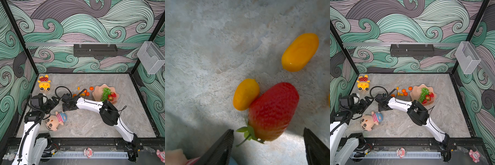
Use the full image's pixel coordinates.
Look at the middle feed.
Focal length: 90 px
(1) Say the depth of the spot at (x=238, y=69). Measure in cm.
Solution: 12.0 centimetres
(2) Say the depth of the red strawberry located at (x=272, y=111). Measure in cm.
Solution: 8.0 centimetres
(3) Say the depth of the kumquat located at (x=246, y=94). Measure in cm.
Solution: 9.7 centimetres
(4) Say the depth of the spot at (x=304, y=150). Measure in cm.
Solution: 9.7 centimetres
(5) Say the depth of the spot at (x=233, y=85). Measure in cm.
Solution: 12.6 centimetres
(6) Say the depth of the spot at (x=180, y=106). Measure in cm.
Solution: 17.1 centimetres
